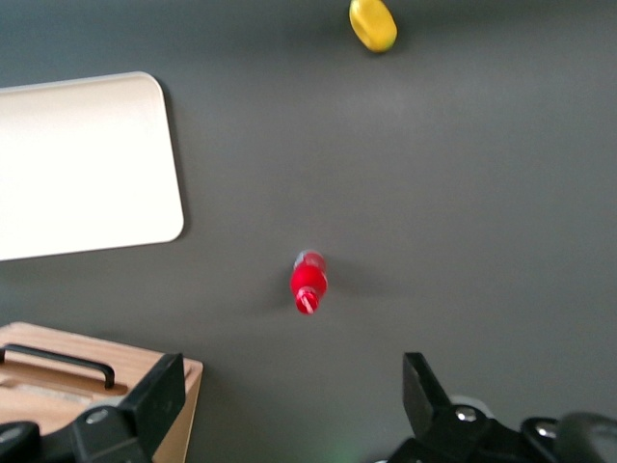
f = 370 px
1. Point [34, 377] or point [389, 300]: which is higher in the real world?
Point [34, 377] is higher.
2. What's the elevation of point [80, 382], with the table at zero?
It's 146 millimetres up.
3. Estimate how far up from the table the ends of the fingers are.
The drop is 459 millimetres.
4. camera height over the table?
It's 605 millimetres up.
